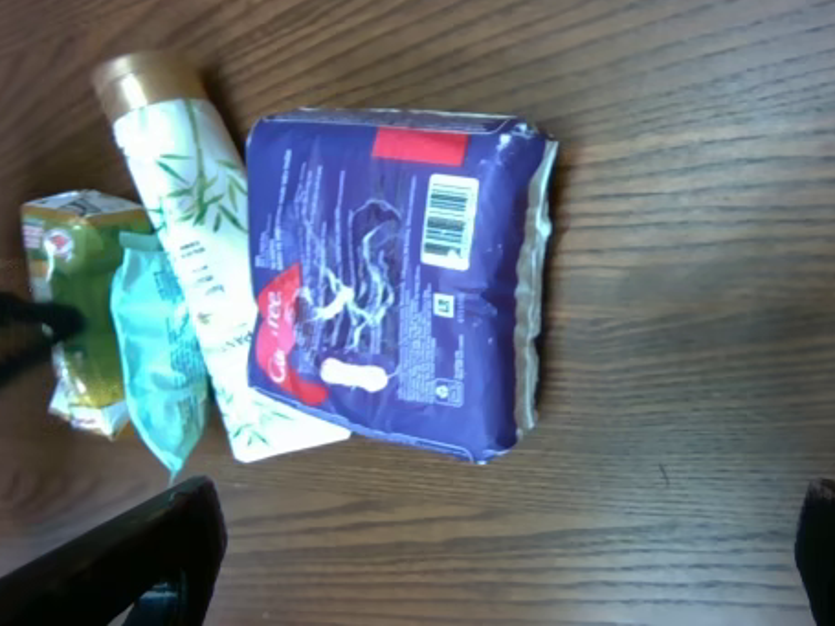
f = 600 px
Looking at this image, would you say the barcode at pixel (448, 228) sits more than 10 cm from the gripper's fingertips in a direct line? Format: JSON -> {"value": true}
In the direction the gripper is pointing, would moving 8 cm take the fingertips beyond the teal pouch at pixel (164, 368)? Format: JSON -> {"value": false}
For the teal pouch at pixel (164, 368), the stationary target, which direction must the barcode at pixel (448, 228) be moved horizontally in the image? Format: JSON -> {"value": "left"}
On screen, is the barcode at pixel (448, 228) positioned down or up compared with the teal pouch at pixel (164, 368)? Format: JSON -> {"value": "up"}
